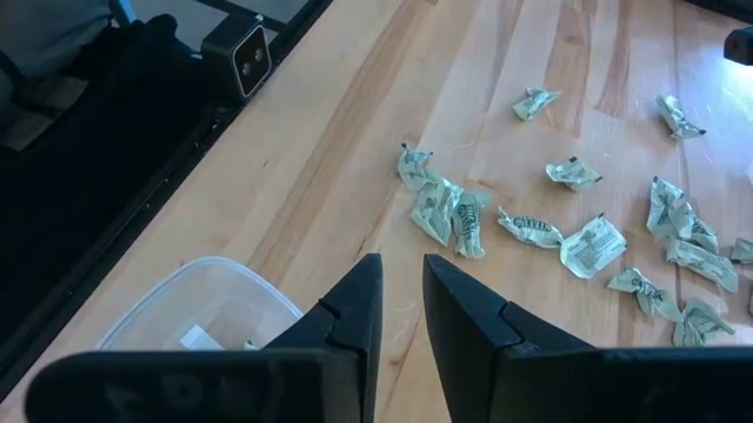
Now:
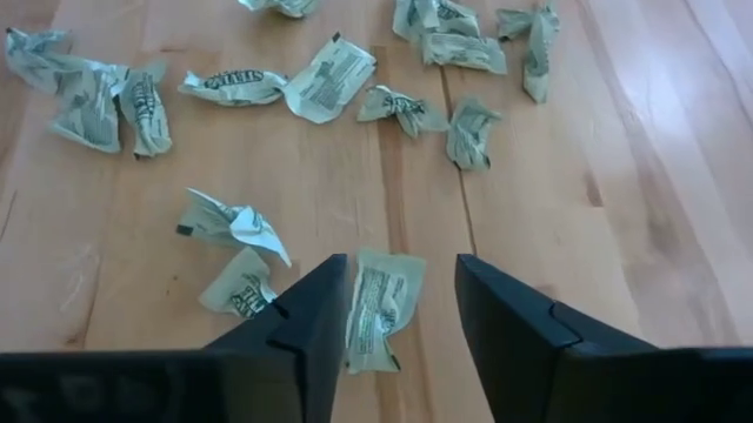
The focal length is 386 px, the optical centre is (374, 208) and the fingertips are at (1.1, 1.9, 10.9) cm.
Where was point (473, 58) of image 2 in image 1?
[709, 270]
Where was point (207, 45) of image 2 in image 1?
[508, 188]
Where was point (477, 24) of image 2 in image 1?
[717, 243]
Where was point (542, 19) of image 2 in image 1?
out of view
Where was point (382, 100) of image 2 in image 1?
[632, 279]
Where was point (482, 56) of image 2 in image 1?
[717, 271]
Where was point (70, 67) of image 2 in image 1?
[433, 179]
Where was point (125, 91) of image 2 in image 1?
[456, 205]
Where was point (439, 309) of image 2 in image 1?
out of view
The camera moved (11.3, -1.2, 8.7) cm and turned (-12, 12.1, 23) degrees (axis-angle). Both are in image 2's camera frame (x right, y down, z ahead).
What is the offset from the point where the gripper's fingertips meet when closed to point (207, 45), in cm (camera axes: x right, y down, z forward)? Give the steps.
Same point in image 1: (508, 188)
Lens distortion: small
With the camera's turn undone = (508, 188) rotated by (12, -12.1, -23) degrees = (393, 74)
Shift in x = 393 − 207 = 186 px
Pixels from centre = 393 − 374 = 19 px
Depth = (focal length × move right − pixels from centre × move ahead) / shift = (386 × 11.3 − 19 × 8.7) / 186 = (4361.8 − 165.3) / 186 = 4196.5 / 186 = 22.6 cm
Right of the camera ≈ -9.9 cm
Down from the camera ≈ -9.7 cm
From the fingertips = (right, down, depth) − fingertips = (-9.9, -9.7, 22.6) − (1.1, 1.9, 10.9) = (-11.0, -11.6, 11.7) cm
Between the fingers? no
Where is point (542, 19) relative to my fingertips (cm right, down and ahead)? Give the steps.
Same point in image 1: out of view, so can't triangulate
Estimated depth ≈ 25.2 cm
Right of the camera ≈ 11.1 cm
Down from the camera ≈ -12.5 cm
From the fingertips = (right, down, depth) − fingertips = (11.1, -12.5, 25.2) − (1.1, 1.9, 10.9) = (10.0, -14.4, 14.3) cm
Between the fingers? no
